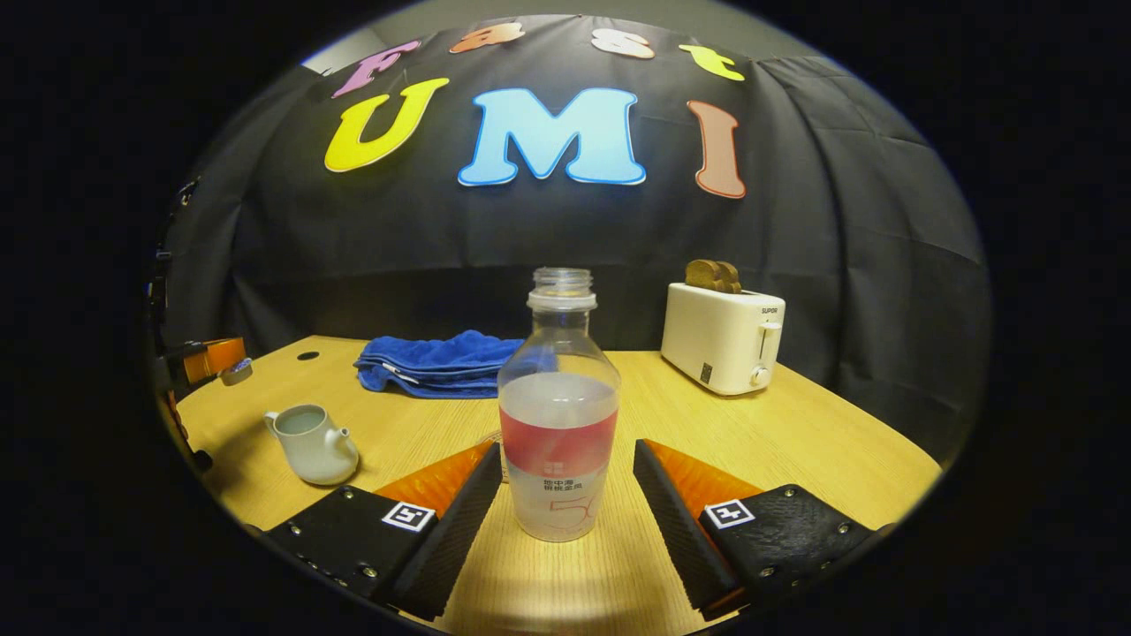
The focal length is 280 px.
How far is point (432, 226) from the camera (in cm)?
44.9
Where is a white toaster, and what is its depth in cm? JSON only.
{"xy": [720, 325], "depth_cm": 33.3}
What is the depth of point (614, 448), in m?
0.250
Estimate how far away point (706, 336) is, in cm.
36.3
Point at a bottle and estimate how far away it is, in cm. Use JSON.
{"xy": [559, 378], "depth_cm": 10.6}
